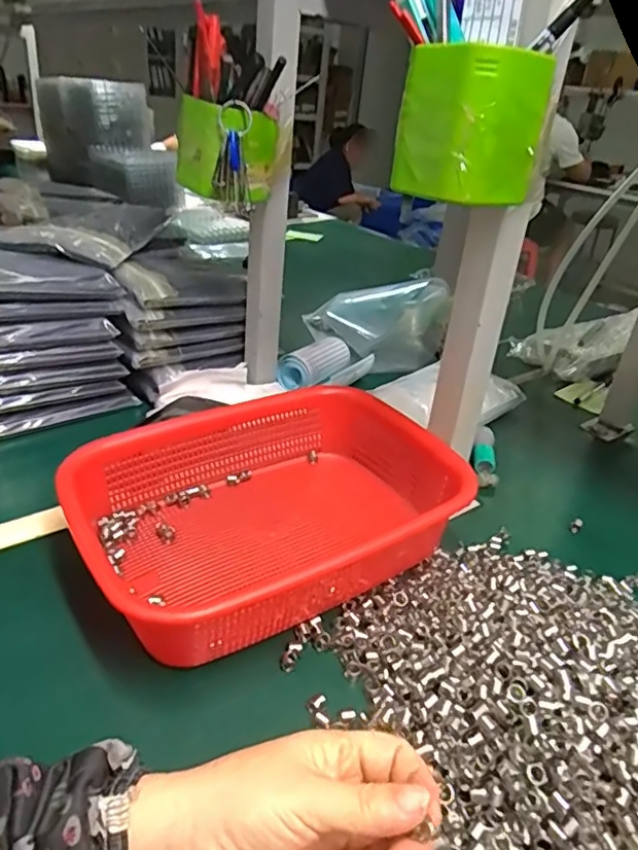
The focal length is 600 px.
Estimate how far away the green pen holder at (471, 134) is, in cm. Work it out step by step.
Edges: (486, 43), (456, 204)
Physical size ≈ 10.0 cm
Size in pixels = √((486 − 456)² + (204 − 43)²) = 164 px
Distance from the camera = focal length × physical size ÷ size in pixels = 600 × 10.0 ÷ 164 = 36.6 cm
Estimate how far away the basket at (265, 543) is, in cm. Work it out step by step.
Edges: (97, 586), (447, 444)
Physical size ≈ 29.9 cm
Size in pixels = √((447 − 97)² + (586 − 444)²) = 378 px
Distance from the camera = focal length × physical size ÷ size in pixels = 600 × 29.9 ÷ 378 = 47.5 cm
